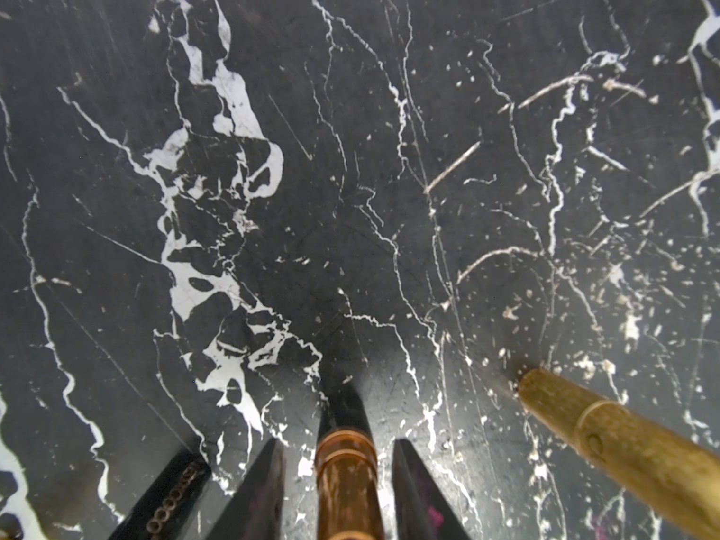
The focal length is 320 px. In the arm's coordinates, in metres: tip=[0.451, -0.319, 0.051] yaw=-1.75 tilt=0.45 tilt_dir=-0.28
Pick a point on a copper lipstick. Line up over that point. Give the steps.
Copper lipstick: at (348, 487)
Spot straight below the gripper: (342, 457)
Error right in the picture ~ 0.001 m
Error up in the picture ~ 0.001 m
Picture right, in the arm's axes = (cos(yaw), sin(yaw)) = (cos(-1.75), sin(-1.75)) = (-0.178, -0.984)
Picture up, in the arm's axes = (-sin(yaw), cos(yaw)) = (0.984, -0.178)
Move = error right * picture right + error up * picture up = 0.001 * (-0.178, -0.984) + 0.001 * (0.984, -0.178) = (0.001, -0.001) m
Target = tip + move = (0.451, -0.319) + (0.001, -0.001) = (0.452, -0.320) m
Length of the move = sqrt(0.001**2 + (-0.001)**2) = 0.001 m
Lined up already (within 0.02 m)? 0.001 < 0.02, so yes
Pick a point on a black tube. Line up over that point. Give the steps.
Black tube: at (162, 507)
Spot straight below the gripper: (342, 457)
Error right in the picture ~ -0.060 m
Error up in the picture ~ -0.021 m
Picture right, in the arm's axes = (cos(yaw), sin(yaw)) = (cos(-1.75), sin(-1.75)) = (-0.178, -0.984)
Picture up, in the arm's axes = (-sin(yaw), cos(yaw)) = (0.984, -0.178)
Move = error right * picture right + error up * picture up = -0.060 * (-0.178, -0.984) + (-0.021) * (0.984, -0.178) = (-0.010, 0.063) m
Target = tip + move = (0.451, -0.319) + (-0.010, 0.063) = (0.441, -0.256) m
Length of the move = sqrt((-0.010)**2 + 0.063**2) = 0.064 m
Lined up already (within 0.02 m)? 0.064 >= 0.02, so no
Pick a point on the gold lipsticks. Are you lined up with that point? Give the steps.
Gold lipsticks: at (634, 464)
Spot straight below the gripper: (342, 457)
Error right in the picture ~ 0.074 m
Error up in the picture ~ 0.005 m, ignoring height (the point only appears below the landing spot because of the viewpoint)
Picture right, in the arm's axes = (cos(yaw), sin(yaw)) = (cos(-1.75), sin(-1.75)) = (-0.178, -0.984)
Picture up, in the arm's axes = (-sin(yaw), cos(yaw)) = (0.984, -0.178)
Move = error right * picture right + error up * picture up = 0.074 * (-0.178, -0.984) + 0.005 * (0.984, -0.178) = (-0.008, -0.074) m
Target = tip + move = (0.451, -0.319) + (-0.008, -0.074) = (0.443, -0.393) m
Length of the move = sqrt((-0.008)**2 + (-0.074)**2) = 0.074 m
Lined up (within 0.02 m)? 0.074 >= 0.02, so no
